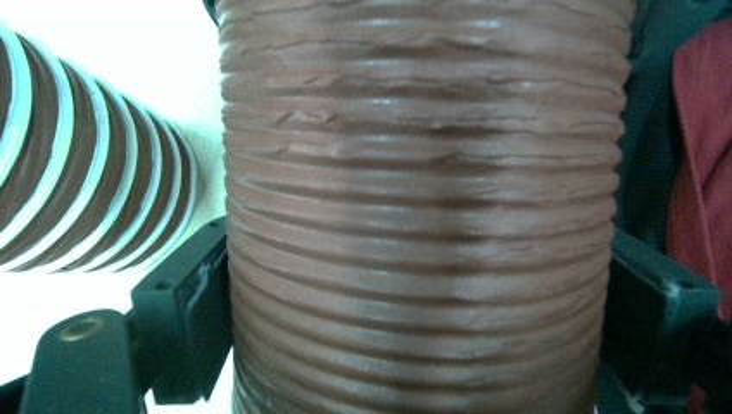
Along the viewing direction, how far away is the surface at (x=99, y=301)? 187 mm
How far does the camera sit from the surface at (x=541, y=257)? 52 mm
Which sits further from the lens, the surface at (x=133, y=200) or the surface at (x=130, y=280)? the surface at (x=130, y=280)
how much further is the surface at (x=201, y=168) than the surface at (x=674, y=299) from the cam 129 mm
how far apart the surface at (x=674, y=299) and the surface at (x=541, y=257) 29 mm
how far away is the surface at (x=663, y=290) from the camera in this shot 62 mm
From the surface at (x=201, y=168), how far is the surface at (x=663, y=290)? 188 mm
